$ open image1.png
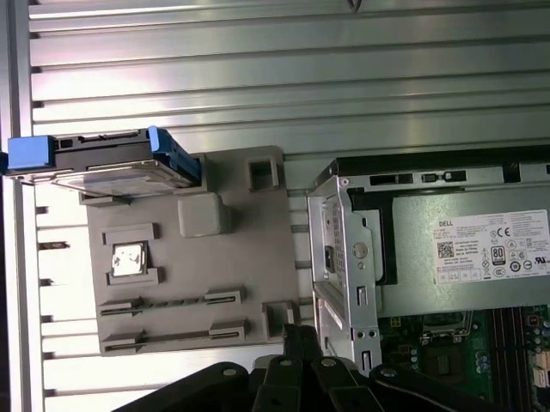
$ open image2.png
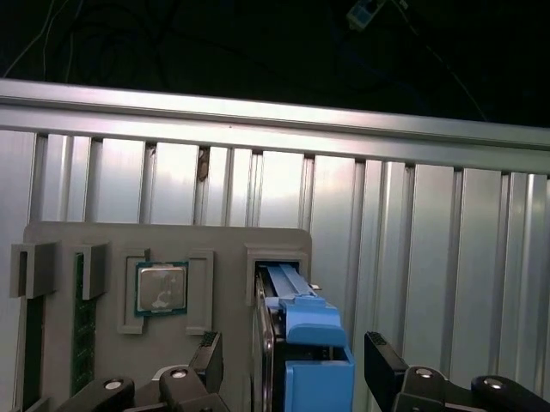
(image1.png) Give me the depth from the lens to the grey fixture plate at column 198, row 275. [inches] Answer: Its depth is about 14.3 inches.
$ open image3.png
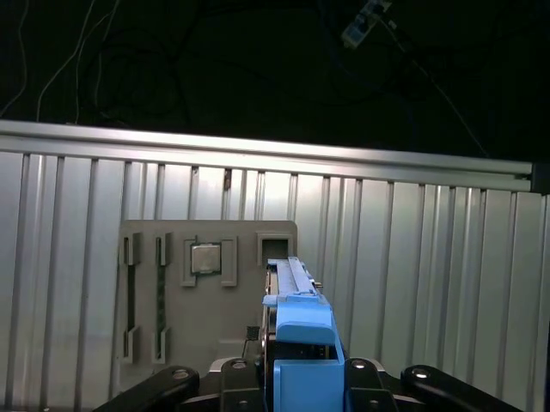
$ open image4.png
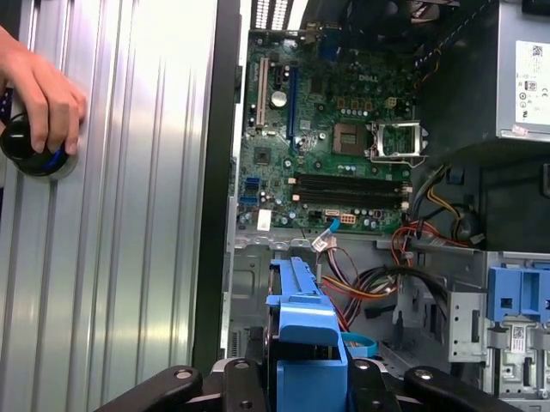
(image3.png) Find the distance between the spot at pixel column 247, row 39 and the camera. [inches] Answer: Approximately 50.0 inches.
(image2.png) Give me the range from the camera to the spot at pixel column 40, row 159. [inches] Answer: I'd say 9.9 inches.
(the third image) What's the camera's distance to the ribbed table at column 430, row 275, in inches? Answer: It's about 16.6 inches away.
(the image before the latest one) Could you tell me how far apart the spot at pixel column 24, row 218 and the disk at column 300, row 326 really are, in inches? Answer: It comes to 16.7 inches.
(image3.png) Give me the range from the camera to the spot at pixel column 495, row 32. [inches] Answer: Approximately 51.5 inches.
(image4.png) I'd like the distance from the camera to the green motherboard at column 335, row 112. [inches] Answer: Close to 17.3 inches.
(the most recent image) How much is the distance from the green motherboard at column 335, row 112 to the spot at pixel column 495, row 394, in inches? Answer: roughly 13.5 inches
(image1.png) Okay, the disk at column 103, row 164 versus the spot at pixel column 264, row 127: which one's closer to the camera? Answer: Should be the disk at column 103, row 164.
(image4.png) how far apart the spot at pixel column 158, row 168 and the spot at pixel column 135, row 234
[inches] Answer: Approximately 3.5 inches.
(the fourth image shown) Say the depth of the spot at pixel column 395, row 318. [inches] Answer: 15.5 inches.
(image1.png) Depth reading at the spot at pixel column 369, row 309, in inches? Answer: Maybe 7.9 inches.
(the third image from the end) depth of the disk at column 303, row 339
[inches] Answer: The depth is 3.8 inches.
